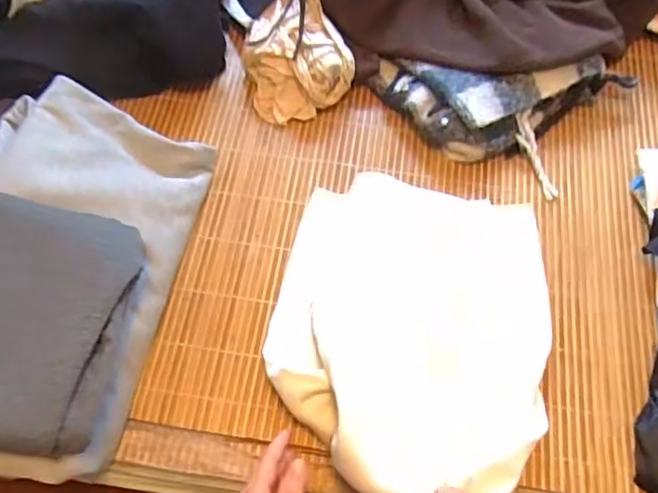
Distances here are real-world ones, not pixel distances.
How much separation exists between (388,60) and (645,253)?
1.328 feet

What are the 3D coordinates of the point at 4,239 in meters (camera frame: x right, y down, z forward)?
(-0.286, -0.007, 0.525)

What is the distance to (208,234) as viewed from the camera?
28.37 inches

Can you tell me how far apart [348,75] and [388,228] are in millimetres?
215

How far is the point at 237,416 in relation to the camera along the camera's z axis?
0.626m

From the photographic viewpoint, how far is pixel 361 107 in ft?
2.692

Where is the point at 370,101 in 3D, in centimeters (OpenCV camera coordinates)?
(5.5, -19.8, 82.6)

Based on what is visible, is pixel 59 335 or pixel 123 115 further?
pixel 123 115

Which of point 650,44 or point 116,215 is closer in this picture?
point 116,215

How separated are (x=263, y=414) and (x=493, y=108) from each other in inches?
18.18

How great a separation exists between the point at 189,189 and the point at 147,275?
12.3cm

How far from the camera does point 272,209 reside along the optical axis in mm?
741

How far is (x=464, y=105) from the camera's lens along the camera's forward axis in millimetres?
751

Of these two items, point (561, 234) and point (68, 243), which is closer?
point (68, 243)

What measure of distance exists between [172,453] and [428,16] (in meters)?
0.645

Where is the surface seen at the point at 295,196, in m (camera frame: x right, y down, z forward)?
(-0.043, -0.062, 0.748)

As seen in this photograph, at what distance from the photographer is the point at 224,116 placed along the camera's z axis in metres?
0.806

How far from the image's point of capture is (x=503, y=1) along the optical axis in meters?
0.831

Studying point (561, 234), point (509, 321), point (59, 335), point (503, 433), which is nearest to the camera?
point (59, 335)

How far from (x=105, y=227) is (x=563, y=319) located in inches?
19.92

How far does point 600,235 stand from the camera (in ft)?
2.446

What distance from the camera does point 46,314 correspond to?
52.9 cm

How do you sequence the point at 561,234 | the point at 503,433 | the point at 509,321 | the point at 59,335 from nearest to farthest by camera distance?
1. the point at 59,335
2. the point at 503,433
3. the point at 509,321
4. the point at 561,234
